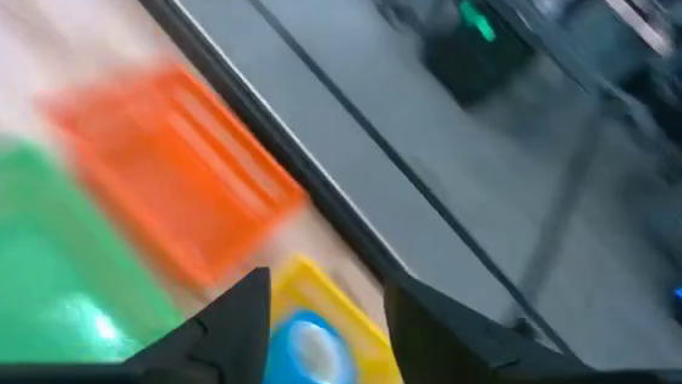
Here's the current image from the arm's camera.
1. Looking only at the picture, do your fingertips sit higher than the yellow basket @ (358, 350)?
Yes.
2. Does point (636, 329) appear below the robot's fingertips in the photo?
Yes.
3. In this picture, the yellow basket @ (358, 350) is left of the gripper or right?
Right.
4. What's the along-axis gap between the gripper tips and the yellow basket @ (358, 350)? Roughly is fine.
6in.
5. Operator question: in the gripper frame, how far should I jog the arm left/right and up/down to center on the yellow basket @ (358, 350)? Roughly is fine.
Right: 2in, down: 5in.
